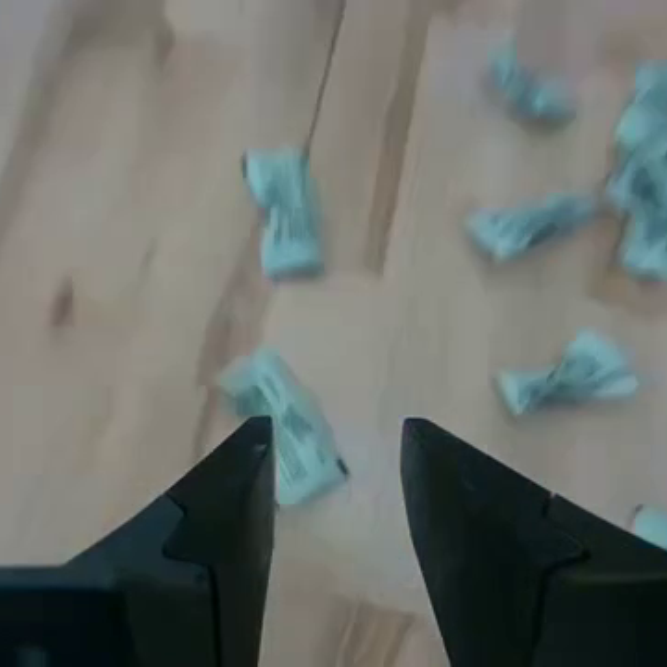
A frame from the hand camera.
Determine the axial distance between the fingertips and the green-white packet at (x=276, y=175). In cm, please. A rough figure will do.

18 centimeters.

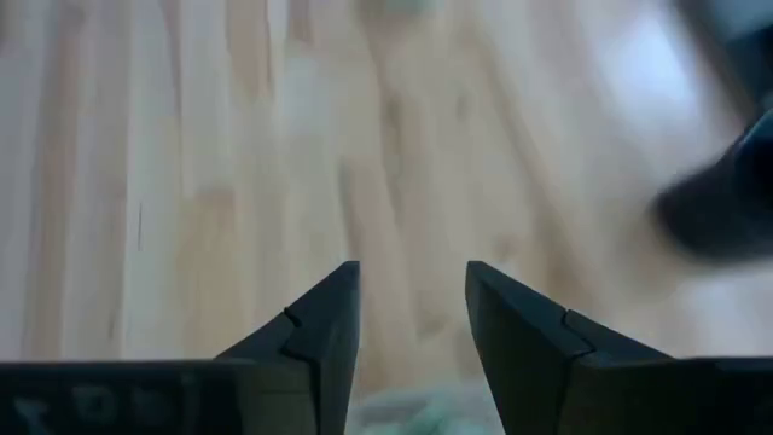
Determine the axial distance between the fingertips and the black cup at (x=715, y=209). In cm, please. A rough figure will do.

18 centimeters.

